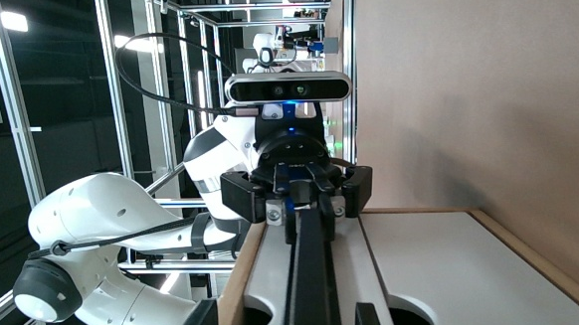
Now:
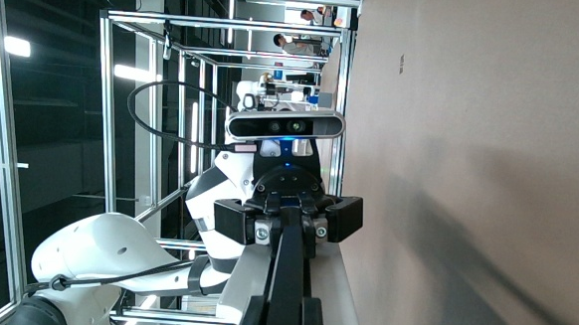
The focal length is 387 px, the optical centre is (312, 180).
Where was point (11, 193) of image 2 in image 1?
[29, 158]
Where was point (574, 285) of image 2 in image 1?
out of view
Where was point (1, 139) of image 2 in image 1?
[11, 108]
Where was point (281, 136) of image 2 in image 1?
moved
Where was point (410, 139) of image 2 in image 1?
[428, 15]
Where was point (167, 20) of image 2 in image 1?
out of view
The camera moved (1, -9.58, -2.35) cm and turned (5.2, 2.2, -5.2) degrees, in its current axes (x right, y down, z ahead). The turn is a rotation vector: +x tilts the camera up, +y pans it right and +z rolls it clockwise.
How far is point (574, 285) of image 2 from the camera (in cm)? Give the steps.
Same point in image 1: out of view, so can't triangulate
Depth ~ 20.4 cm
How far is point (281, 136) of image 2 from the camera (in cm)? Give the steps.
Same point in image 1: it moved, so can't triangulate
Depth ~ 31.9 cm
